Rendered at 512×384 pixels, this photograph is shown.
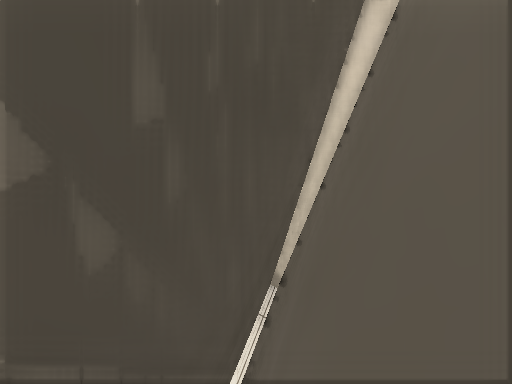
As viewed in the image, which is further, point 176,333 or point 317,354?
point 176,333

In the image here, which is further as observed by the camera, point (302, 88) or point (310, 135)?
point (310, 135)

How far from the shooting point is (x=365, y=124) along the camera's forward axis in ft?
0.557

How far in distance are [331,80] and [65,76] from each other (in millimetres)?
404

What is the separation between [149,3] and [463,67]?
69 mm

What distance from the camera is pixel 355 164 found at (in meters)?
0.141

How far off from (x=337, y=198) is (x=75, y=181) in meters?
0.166

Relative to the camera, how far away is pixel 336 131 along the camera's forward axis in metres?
0.554

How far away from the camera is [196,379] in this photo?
0.637 ft

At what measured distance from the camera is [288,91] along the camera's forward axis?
132mm

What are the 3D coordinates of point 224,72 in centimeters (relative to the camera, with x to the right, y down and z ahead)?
(-1.0, -3.8, 6.1)

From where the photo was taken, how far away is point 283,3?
8.1 cm

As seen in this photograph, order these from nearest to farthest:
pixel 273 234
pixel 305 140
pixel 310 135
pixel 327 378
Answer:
pixel 327 378 → pixel 305 140 → pixel 310 135 → pixel 273 234

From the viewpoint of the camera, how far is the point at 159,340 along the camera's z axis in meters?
0.087

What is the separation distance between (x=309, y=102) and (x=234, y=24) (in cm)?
18.5

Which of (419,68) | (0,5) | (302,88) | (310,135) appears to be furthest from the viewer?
(310,135)

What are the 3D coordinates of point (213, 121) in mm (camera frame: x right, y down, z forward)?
(-14, -24, 65)

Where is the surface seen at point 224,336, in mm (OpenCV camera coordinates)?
(-43, 198, 265)

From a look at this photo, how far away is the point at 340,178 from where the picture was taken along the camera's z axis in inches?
7.82

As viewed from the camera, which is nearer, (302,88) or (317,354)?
(317,354)

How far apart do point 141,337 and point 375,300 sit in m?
0.081

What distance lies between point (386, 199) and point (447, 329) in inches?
1.65

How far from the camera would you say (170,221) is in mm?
63
